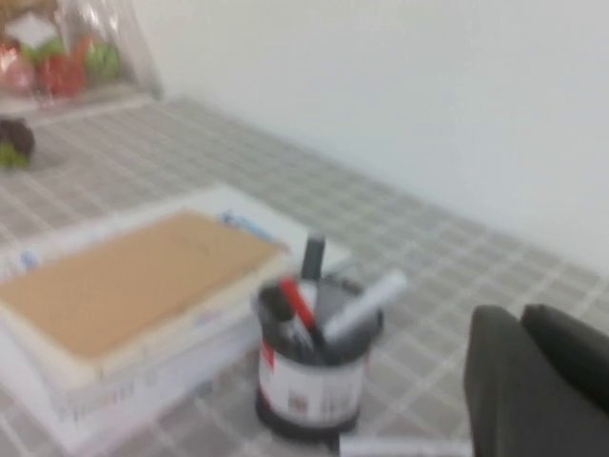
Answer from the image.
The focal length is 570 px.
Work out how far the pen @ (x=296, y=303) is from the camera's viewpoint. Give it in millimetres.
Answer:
Maybe 401 mm.
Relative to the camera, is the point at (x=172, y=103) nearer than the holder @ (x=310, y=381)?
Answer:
no
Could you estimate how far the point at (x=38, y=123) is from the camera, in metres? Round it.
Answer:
Close to 0.93 m.
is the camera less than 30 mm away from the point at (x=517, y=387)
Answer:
no
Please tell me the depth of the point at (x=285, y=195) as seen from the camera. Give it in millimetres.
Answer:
Close to 777 mm.
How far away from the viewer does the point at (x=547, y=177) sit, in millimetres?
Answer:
667 mm, roughly.
